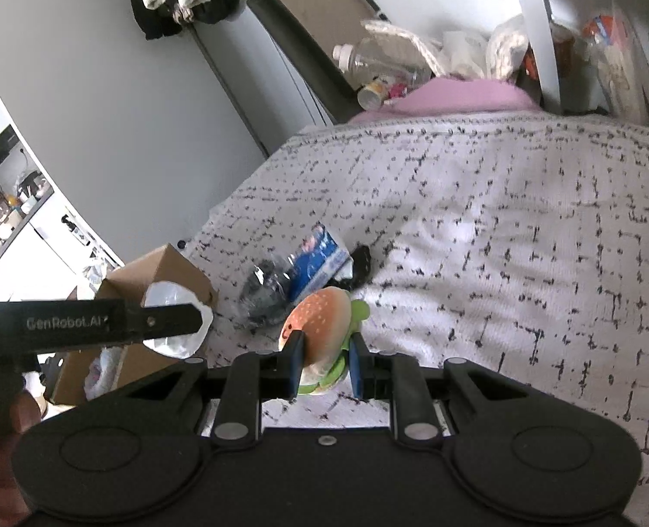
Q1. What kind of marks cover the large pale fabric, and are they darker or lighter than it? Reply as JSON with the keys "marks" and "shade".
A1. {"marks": "small dashes and short lines", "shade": "darker"}

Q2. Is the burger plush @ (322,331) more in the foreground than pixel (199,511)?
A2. no

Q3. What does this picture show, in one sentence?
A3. A black robotic gripper is positioned around a burger-shaped toy on a patterned cloth surface, with a cardboard box and some packaged items nearby.

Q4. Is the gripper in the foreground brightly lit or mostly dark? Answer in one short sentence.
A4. It is mostly dark.

